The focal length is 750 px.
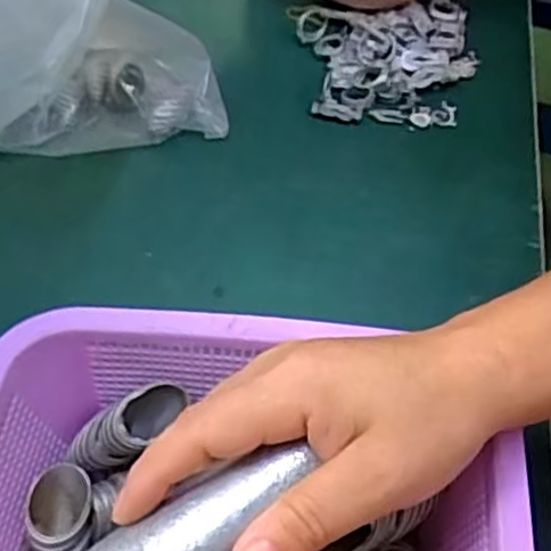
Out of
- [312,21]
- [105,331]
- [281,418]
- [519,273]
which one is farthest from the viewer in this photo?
[312,21]

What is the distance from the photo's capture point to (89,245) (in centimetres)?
47.1

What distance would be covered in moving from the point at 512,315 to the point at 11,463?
21.6cm

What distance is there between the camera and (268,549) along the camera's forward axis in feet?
0.776

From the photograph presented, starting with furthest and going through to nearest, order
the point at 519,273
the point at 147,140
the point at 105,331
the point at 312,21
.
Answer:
the point at 312,21
the point at 147,140
the point at 519,273
the point at 105,331

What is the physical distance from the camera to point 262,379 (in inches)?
9.79

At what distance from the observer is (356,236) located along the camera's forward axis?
463mm

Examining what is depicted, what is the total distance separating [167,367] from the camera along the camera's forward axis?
1.114ft

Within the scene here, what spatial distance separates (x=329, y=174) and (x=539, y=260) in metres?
0.146

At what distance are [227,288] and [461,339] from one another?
0.201 m

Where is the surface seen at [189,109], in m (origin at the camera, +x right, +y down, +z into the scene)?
(-0.056, -0.108, 0.508)

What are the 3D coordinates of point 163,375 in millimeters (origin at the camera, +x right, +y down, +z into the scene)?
(-51, 46, 343)

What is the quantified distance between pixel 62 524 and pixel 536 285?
0.739ft

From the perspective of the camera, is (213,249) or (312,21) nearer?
(213,249)

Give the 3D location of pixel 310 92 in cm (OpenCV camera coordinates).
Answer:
(2.5, -12.9, 54.8)

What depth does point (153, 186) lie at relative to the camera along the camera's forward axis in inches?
19.68

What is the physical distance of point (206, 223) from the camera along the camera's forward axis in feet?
1.590

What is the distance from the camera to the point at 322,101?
52.6 centimetres

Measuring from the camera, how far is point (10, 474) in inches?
12.65

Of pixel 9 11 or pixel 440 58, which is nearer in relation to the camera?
pixel 9 11

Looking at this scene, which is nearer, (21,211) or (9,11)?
(9,11)

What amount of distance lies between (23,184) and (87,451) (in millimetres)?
220

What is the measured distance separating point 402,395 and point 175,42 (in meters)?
0.333
